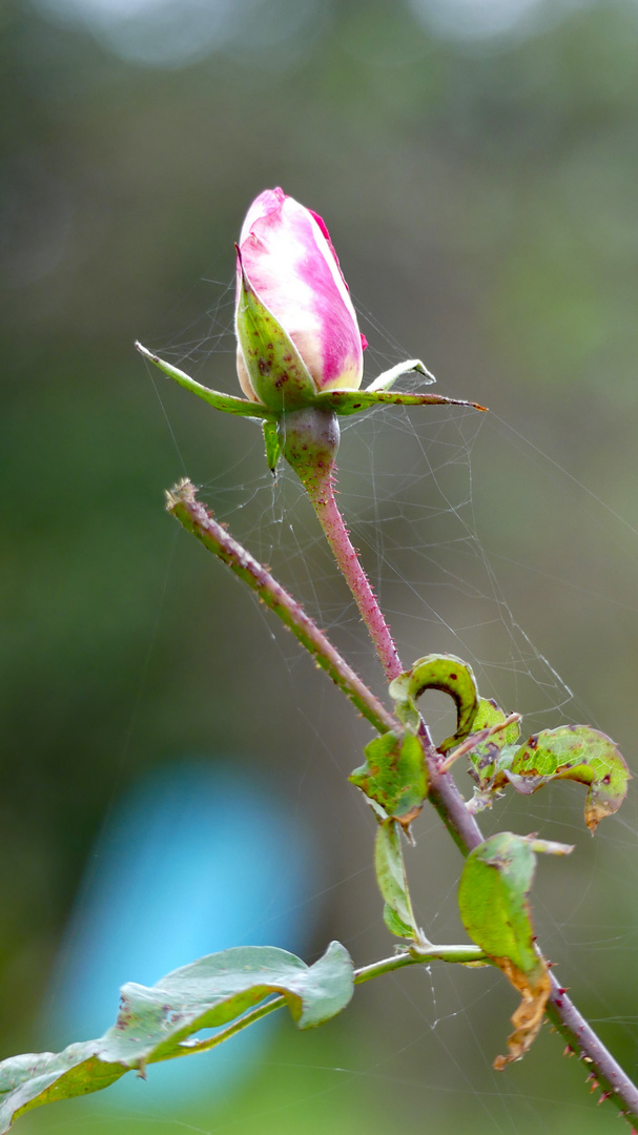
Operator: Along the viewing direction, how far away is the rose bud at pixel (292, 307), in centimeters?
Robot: About 16.7 cm.
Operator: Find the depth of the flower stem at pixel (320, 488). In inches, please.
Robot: About 6.5 in.
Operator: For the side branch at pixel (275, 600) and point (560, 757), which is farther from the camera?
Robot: Point (560, 757).
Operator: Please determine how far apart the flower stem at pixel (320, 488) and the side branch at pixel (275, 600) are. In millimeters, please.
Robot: About 39 mm.
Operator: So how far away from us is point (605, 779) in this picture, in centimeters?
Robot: About 16.8 cm.
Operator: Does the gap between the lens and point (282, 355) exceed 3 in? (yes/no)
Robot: Yes.
